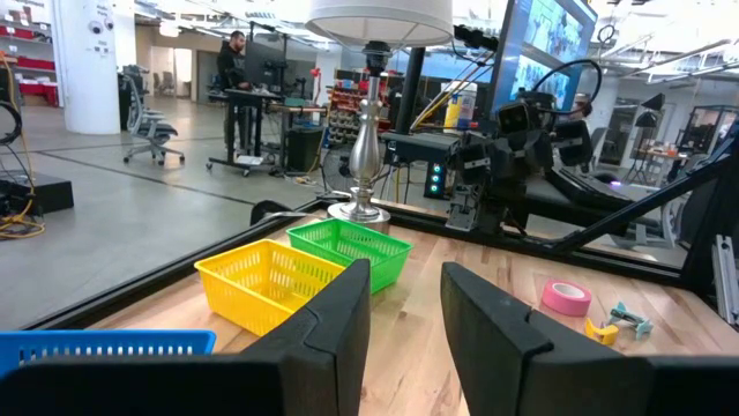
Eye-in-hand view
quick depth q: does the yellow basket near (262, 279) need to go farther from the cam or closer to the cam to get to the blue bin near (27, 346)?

Closer

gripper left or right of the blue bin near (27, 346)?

Right

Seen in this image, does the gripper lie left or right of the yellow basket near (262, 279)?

Right

